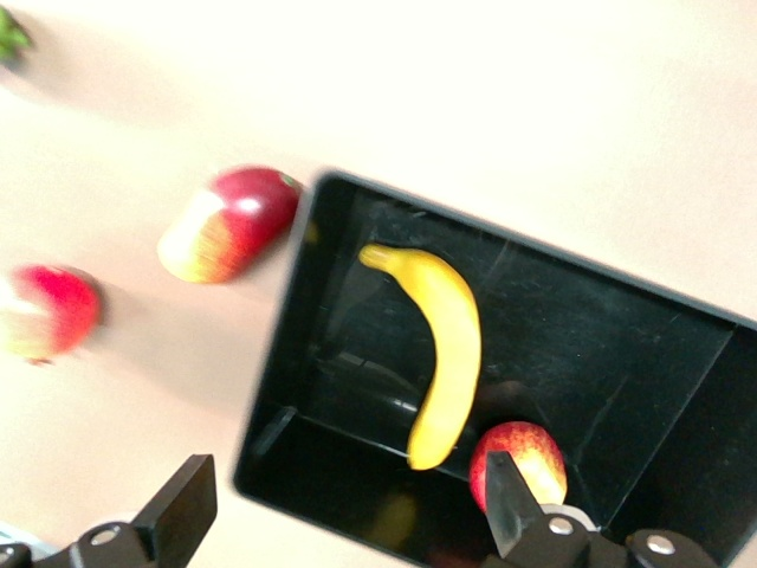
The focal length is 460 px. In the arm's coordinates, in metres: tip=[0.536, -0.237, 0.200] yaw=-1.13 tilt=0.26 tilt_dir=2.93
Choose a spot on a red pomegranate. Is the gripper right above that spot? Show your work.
Red pomegranate: pixel (49, 309)
Spot straight below the gripper: (408, 299)
Gap right in the picture: about -0.285 m
Gap up in the picture: about -0.009 m
Picture right, in the arm's axes = (cos(yaw), sin(yaw)) = (cos(-1.13), sin(-1.13)) = (0.427, -0.904)
Picture up, in the arm's axes = (-sin(yaw), cos(yaw)) = (0.904, 0.427)
Move = gap right * picture right + gap up * picture up = -0.285 * (0.427, -0.904) + (-0.009) * (0.904, 0.427) = (-0.130, 0.254) m
Goal = tip + move = (0.536, -0.237) + (-0.130, 0.254) = (0.406, 0.017) m
Length of the move = sqrt((-0.130)^2 + 0.254^2) = 0.285 m
Lined up (within 0.02 m)? 0.285 >= 0.02, so no
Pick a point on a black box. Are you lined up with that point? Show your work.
Black box: pixel (615, 367)
Spot straight below the gripper: (408, 299)
Gap right in the picture: about 0.162 m
Gap up in the picture: about -0.061 m
Picture right, in the arm's axes = (cos(yaw), sin(yaw)) = (cos(-1.13), sin(-1.13)) = (0.427, -0.904)
Picture up, in the arm's axes = (-sin(yaw), cos(yaw)) = (0.904, 0.427)
Move = gap right * picture right + gap up * picture up = 0.162 * (0.427, -0.904) + (-0.061) * (0.904, 0.427) = (0.014, -0.172) m
Goal = tip + move = (0.536, -0.237) + (0.014, -0.172) = (0.550, -0.409) m
Length of the move = sqrt(0.014^2 + (-0.172)^2) = 0.173 m
Lined up (within 0.02 m)? 0.173 >= 0.02, so no
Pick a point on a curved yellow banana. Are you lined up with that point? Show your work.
Curved yellow banana: pixel (446, 355)
Spot straight below the gripper: (408, 299)
Gap right in the picture: about 0.030 m
Gap up in the picture: about -0.038 m
Picture right, in the arm's axes = (cos(yaw), sin(yaw)) = (cos(-1.13), sin(-1.13)) = (0.427, -0.904)
Picture up, in the arm's axes = (-sin(yaw), cos(yaw)) = (0.904, 0.427)
Move = gap right * picture right + gap up * picture up = 0.030 * (0.427, -0.904) + (-0.038) * (0.904, 0.427) = (-0.022, -0.043) m
Goal = tip + move = (0.536, -0.237) + (-0.022, -0.043) = (0.514, -0.280) m
Length of the move = sqrt((-0.022)^2 + (-0.043)^2) = 0.048 m
Lined up (within 0.02 m)? 0.048 >= 0.02, so no
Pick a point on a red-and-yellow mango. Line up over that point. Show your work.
Red-and-yellow mango: pixel (225, 221)
Spot straight below the gripper: (408, 299)
Gap right in the picture: about -0.124 m
Gap up in the picture: about 0.062 m
Picture right, in the arm's axes = (cos(yaw), sin(yaw)) = (cos(-1.13), sin(-1.13)) = (0.427, -0.904)
Picture up, in the arm's axes = (-sin(yaw), cos(yaw)) = (0.904, 0.427)
Move = gap right * picture right + gap up * picture up = -0.124 * (0.427, -0.904) + 0.062 * (0.904, 0.427) = (0.003, 0.139) m
Goal = tip + move = (0.536, -0.237) + (0.003, 0.139) = (0.539, -0.098) m
Length of the move = sqrt(0.003^2 + 0.139^2) = 0.139 m
Lined up already (within 0.02 m)? 0.139 >= 0.02, so no
